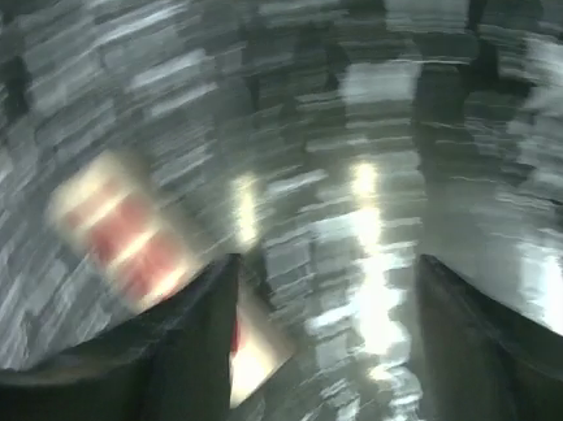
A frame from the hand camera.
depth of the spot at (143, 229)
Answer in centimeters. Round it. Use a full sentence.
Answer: The z-distance from the camera to the spot at (143, 229) is 48 centimeters.
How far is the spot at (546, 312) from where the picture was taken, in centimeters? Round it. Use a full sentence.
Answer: Measured from the camera, the spot at (546, 312) is 33 centimeters away.
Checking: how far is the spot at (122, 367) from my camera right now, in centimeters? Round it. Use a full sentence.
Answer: The range from the camera to the spot at (122, 367) is 7 centimeters.
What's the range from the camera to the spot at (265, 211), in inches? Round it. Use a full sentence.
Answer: The camera is separated from the spot at (265, 211) by 17 inches.
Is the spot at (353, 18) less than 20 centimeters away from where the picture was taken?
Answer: No
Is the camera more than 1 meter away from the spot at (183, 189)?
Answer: No
